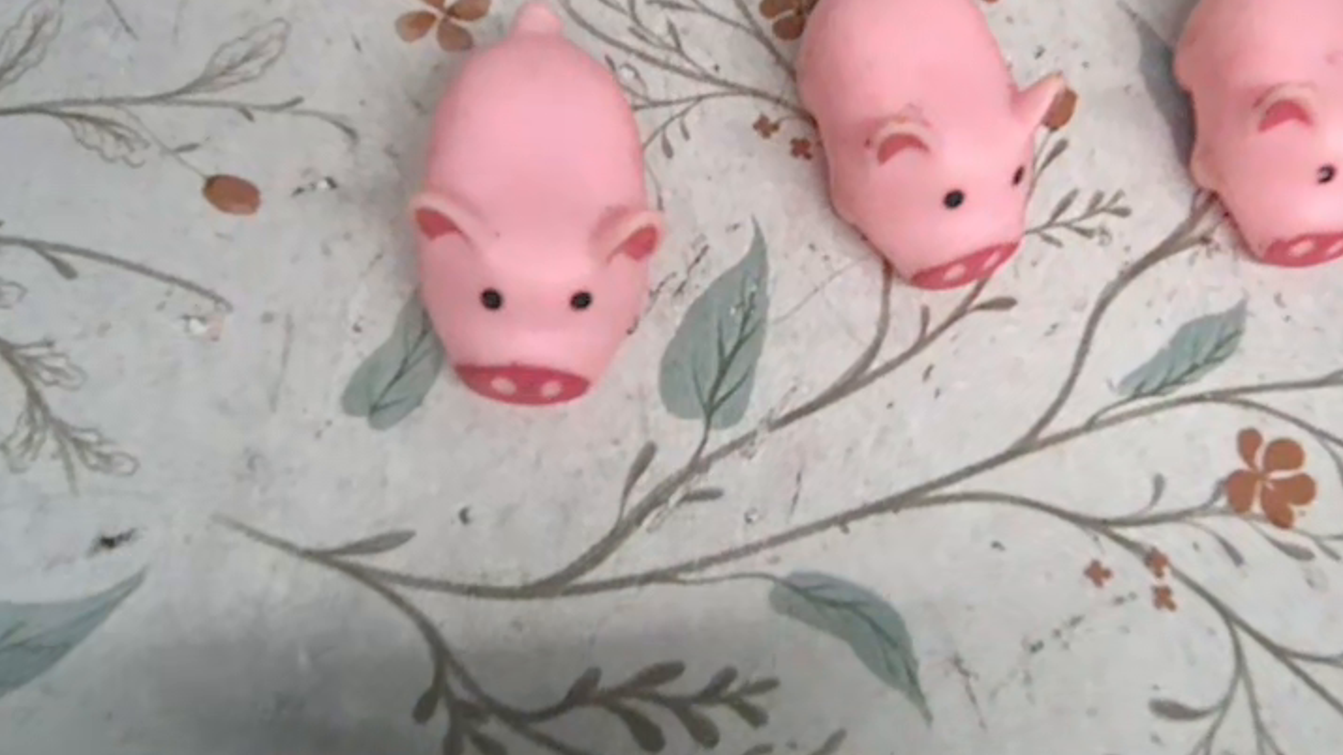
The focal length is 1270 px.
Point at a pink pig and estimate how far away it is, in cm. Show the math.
Pixel: (530, 209)
Endpoints: (494, 397), (578, 50)
Span in pixels = sqrt((578 - 494)^2 + (397 - 50)^2) = 357 px
Actual span: about 4.5 cm
Depth = focal length * actual span / span in pixels = 1270 * 4.5 / 357 = 16.0 cm
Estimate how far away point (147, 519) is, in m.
0.165
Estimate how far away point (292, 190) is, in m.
0.185
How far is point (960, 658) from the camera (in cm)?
18.0
